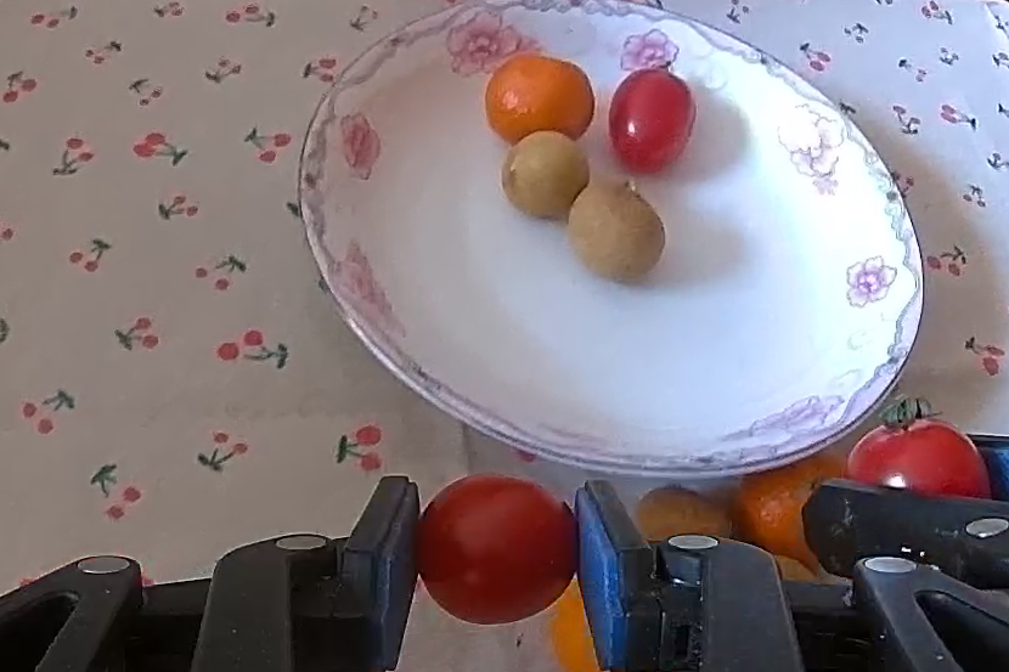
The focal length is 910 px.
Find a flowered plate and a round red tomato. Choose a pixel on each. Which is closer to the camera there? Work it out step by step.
Flowered plate: at (772, 323), depth ~ 26.5 cm
Round red tomato: at (495, 537), depth ~ 13.6 cm
Comparison: 13.6 < 26.5
Closer to the camera: round red tomato
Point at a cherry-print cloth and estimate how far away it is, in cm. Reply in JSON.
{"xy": [3, 312], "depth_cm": 23.2}
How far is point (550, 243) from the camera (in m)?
0.27
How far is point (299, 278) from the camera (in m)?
0.26
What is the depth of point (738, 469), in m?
0.20
